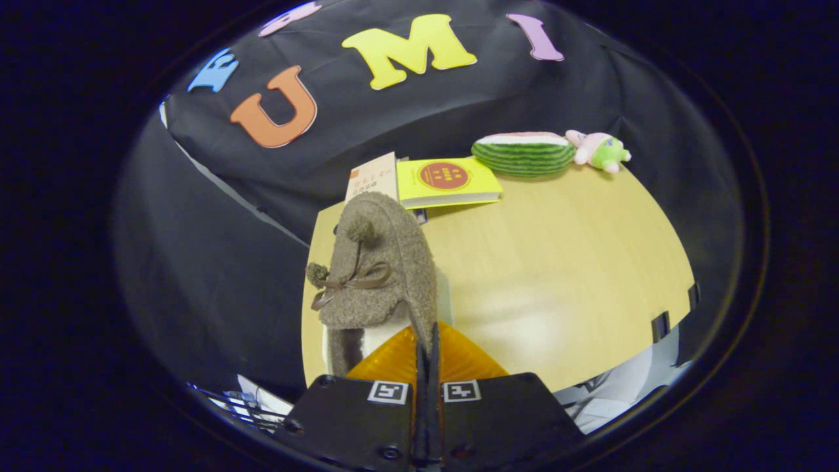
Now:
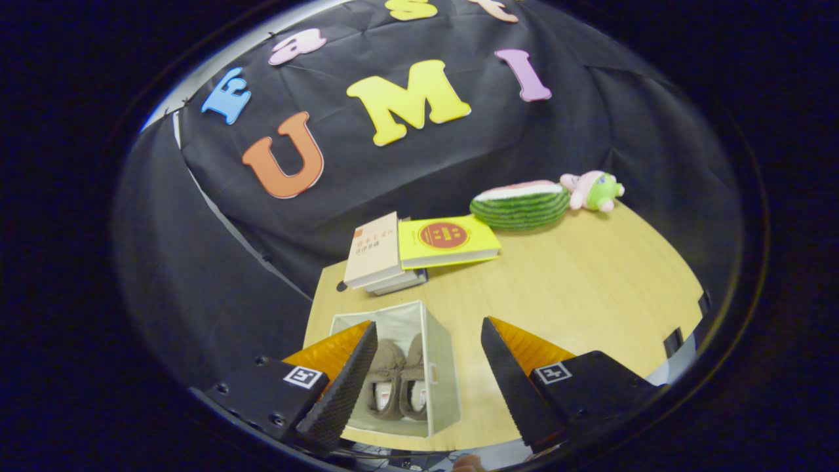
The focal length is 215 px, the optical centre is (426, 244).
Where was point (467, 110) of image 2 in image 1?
[472, 60]
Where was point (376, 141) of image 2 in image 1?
[373, 86]
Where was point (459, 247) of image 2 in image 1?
[459, 188]
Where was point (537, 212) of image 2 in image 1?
[542, 161]
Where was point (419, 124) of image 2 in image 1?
[421, 70]
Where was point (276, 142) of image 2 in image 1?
[265, 97]
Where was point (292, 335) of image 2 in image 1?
[290, 287]
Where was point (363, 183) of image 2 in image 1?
[359, 126]
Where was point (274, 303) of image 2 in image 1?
[271, 254]
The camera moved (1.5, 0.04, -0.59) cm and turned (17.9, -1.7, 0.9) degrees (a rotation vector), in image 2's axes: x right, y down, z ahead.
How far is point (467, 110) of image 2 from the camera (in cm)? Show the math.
In image 1: (472, 60)
Lens distortion: too large to triangulate
Depth by eye ≈ 62.3 cm
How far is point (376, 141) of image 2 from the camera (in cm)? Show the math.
In image 1: (373, 86)
Lens distortion: too large to triangulate
Depth by eye ≈ 67.3 cm
